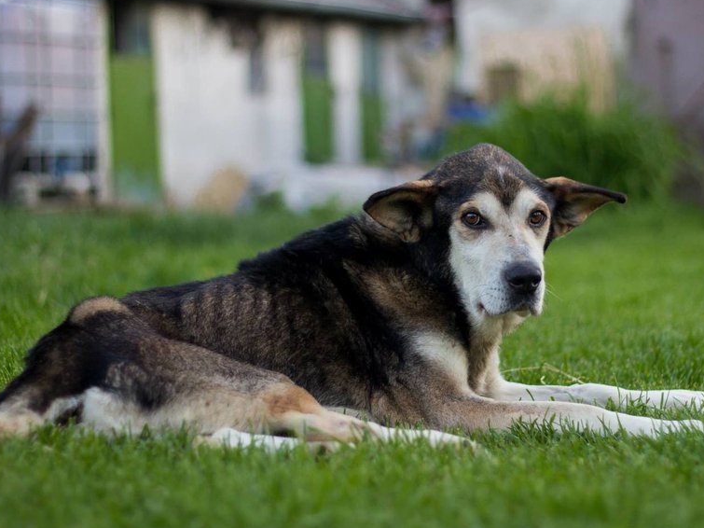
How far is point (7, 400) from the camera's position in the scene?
3.91 metres

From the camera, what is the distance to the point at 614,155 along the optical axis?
49.7 feet

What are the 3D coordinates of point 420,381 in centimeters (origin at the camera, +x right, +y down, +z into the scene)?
(31, 53, 454)

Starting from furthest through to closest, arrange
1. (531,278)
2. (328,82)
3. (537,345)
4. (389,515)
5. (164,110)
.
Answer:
(328,82), (164,110), (537,345), (531,278), (389,515)

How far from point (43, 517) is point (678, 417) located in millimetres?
2762

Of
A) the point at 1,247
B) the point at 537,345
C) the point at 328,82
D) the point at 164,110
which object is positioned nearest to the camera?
the point at 537,345

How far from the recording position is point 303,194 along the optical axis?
16643mm

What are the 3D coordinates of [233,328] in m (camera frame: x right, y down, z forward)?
(-0.54, 0.30, 4.56)

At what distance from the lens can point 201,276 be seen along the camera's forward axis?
852 centimetres

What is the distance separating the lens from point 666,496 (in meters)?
3.13

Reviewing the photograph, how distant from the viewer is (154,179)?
1776 cm

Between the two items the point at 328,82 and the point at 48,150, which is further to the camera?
the point at 328,82

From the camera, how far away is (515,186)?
472 centimetres

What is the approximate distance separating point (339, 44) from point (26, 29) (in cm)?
761

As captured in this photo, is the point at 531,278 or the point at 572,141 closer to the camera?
the point at 531,278

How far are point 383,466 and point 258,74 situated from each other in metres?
17.4

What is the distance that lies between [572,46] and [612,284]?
374 inches

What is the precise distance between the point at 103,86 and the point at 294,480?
15139mm

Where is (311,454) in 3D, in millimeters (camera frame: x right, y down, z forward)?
(-149, 710, 3714)

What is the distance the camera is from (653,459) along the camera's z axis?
368 cm

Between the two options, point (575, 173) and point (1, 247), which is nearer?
point (1, 247)

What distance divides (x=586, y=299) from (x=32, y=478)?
5.75m

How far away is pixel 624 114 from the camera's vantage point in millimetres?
15464
